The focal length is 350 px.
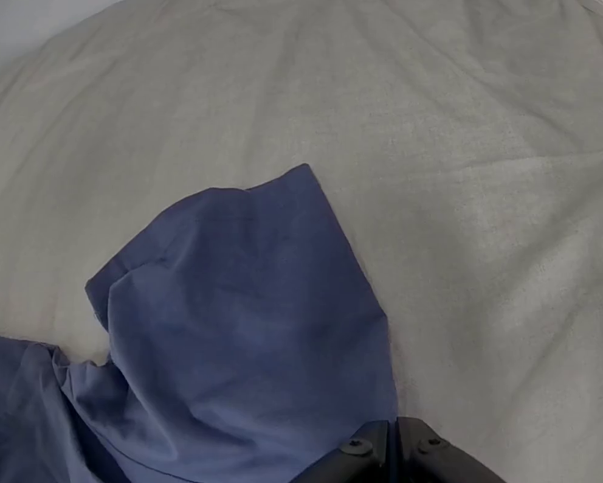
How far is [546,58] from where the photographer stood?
9.74 inches

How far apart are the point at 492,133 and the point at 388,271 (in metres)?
0.130

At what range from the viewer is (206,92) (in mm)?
296

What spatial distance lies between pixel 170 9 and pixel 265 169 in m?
0.449

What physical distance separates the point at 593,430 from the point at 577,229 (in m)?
0.123

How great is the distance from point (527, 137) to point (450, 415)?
0.644 feet

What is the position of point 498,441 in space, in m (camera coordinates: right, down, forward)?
(0.090, 0.097, 0.127)

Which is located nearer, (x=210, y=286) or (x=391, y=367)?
(x=391, y=367)

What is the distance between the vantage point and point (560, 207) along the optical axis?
17.3 cm

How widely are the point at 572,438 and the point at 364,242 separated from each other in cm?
15.8

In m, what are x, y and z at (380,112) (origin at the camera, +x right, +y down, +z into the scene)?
(0.053, -0.095, 0.238)

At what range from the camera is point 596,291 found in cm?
14.5

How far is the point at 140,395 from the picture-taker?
166mm

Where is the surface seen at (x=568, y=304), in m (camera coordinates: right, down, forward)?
(0.144, 0.033, 0.147)

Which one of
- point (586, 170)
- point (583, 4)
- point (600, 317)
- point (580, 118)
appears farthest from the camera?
point (583, 4)

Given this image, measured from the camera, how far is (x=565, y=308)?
0.481ft

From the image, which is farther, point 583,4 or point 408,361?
point 583,4

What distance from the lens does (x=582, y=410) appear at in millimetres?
121

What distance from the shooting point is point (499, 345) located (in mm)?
148

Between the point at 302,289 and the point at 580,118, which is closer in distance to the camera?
the point at 302,289

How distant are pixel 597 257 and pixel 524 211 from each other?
56 mm

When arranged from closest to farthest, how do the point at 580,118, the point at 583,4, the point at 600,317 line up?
the point at 600,317 < the point at 580,118 < the point at 583,4

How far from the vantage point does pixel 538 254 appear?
164mm
